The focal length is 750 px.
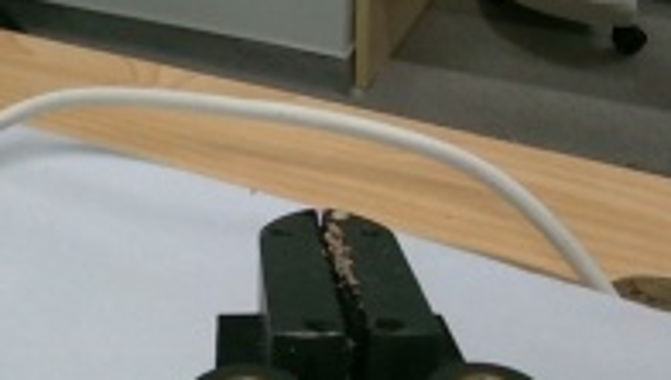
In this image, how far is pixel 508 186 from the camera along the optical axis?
9.99 inches

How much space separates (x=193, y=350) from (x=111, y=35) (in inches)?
57.32

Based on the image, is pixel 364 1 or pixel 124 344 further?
pixel 364 1

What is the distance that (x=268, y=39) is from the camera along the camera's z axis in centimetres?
150.3

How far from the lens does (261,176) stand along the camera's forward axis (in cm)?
30.9

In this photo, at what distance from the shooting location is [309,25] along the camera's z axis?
146.0cm

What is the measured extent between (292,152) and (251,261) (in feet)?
0.280

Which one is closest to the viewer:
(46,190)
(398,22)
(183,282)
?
(183,282)

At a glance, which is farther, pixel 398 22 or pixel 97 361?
pixel 398 22

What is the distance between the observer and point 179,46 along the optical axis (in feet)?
5.042

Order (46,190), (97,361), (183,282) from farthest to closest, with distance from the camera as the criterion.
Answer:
(46,190)
(183,282)
(97,361)

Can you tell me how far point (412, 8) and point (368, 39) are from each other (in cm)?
25.6

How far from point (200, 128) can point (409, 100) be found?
1172 millimetres

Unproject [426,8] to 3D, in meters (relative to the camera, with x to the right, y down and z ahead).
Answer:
(0.199, -0.408, 1.763)

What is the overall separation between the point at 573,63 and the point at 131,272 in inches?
58.23

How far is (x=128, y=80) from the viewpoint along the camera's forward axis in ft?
1.268

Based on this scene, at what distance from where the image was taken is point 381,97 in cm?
149.2

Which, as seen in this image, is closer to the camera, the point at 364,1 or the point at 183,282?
the point at 183,282

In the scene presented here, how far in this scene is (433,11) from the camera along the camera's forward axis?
178.2cm

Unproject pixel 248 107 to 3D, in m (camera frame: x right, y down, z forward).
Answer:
(-0.031, -0.028, 0.263)

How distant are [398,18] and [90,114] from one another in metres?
1.304

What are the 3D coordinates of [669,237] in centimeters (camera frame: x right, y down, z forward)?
(12.3, 1.9, 29.0)

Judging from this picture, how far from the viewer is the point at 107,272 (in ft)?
0.796
